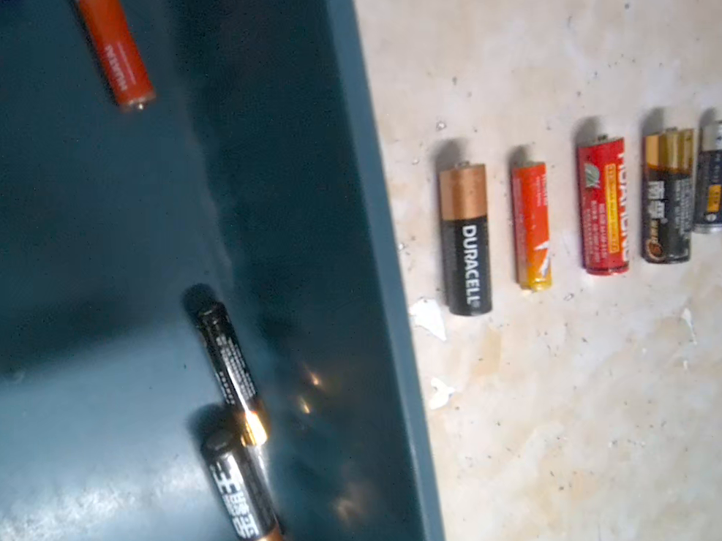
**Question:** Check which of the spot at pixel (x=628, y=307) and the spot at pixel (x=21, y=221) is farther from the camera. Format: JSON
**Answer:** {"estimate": "spot at pixel (x=628, y=307)"}

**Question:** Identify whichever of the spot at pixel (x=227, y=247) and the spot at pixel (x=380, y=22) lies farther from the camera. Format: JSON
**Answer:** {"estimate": "spot at pixel (x=380, y=22)"}

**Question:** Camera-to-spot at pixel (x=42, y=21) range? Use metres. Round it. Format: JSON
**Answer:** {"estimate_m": 0.11}

